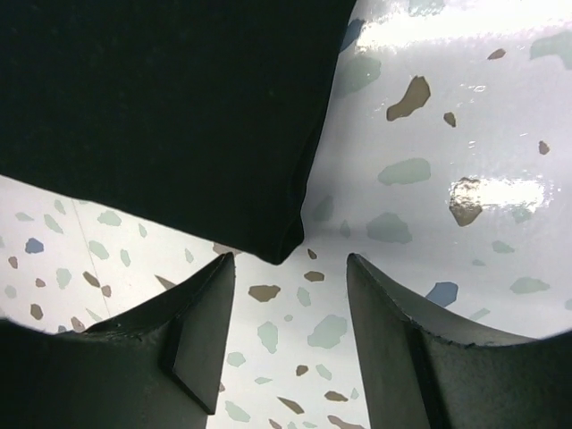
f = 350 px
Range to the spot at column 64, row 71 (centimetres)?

17.0 cm.

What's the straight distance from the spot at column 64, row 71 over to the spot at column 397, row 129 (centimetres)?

~16.1 cm

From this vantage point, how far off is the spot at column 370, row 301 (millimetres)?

Roughly 104 mm.

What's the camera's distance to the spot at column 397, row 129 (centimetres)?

Approximately 14.0 cm.

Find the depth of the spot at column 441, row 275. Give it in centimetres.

I'd say 15.7 cm.

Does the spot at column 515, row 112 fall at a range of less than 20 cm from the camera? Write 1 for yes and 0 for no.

1

